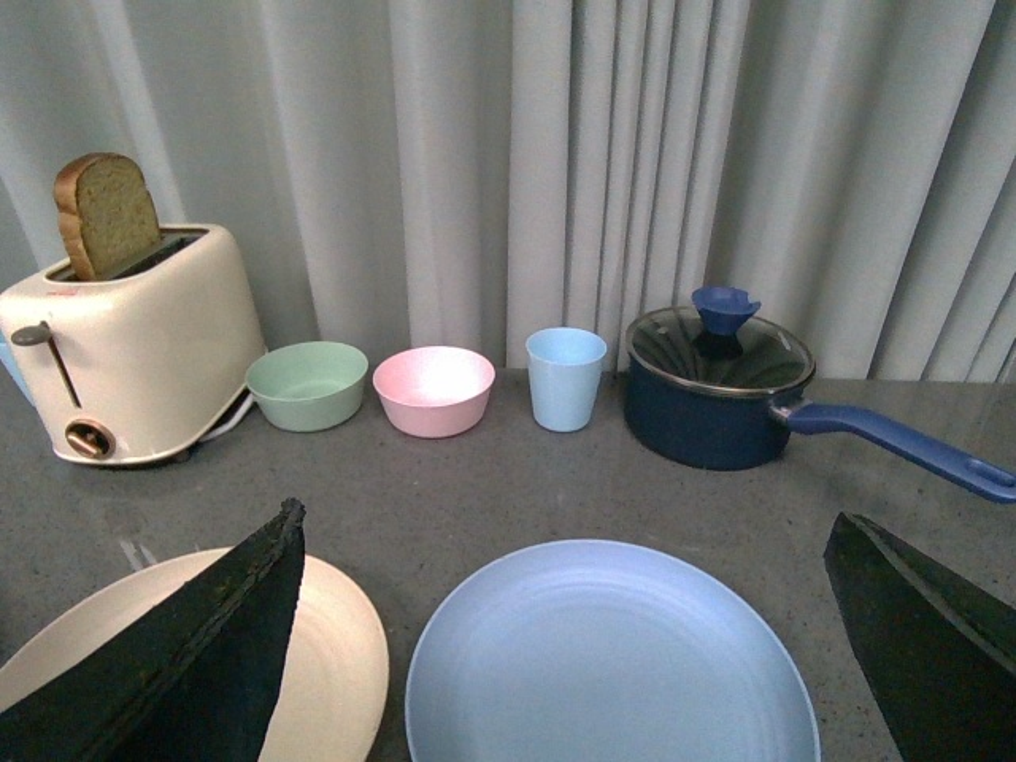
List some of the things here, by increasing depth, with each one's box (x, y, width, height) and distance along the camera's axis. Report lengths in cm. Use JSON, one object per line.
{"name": "beige plate", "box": [0, 549, 389, 213], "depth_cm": 36.1}
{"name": "light blue plate", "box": [405, 540, 416, 222], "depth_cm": 40.1}
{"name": "cream toaster", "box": [0, 224, 265, 241], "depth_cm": 50.6}
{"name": "dark blue saucepan", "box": [625, 287, 391, 216], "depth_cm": 52.8}
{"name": "bread slice", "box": [54, 152, 106, 129], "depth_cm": 53.6}
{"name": "light blue cup", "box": [525, 327, 81, 105], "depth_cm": 63.7}
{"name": "pink bowl", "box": [373, 346, 122, 92], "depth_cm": 66.9}
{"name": "green bowl", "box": [246, 341, 122, 91], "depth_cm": 67.6}

